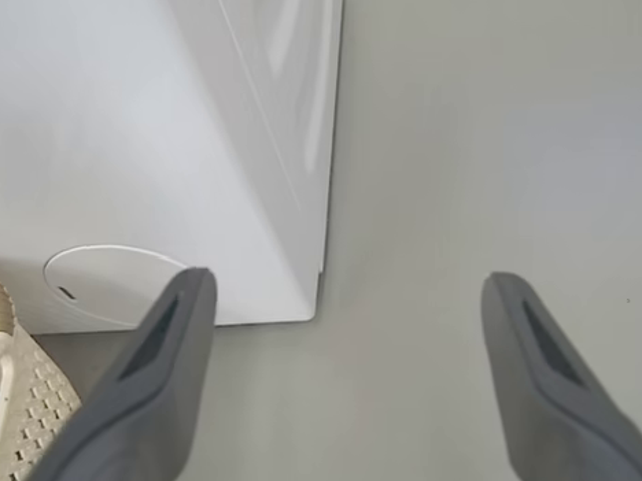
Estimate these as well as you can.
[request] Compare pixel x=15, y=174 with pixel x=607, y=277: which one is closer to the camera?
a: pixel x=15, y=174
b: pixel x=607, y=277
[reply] a: pixel x=15, y=174
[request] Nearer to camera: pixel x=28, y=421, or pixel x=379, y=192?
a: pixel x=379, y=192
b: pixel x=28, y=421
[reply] b: pixel x=28, y=421
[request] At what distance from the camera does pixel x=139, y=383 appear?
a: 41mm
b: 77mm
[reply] b: 77mm
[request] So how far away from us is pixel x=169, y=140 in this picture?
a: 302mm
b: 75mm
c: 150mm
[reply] a: 302mm
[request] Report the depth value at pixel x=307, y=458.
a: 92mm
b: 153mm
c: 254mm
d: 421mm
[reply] d: 421mm
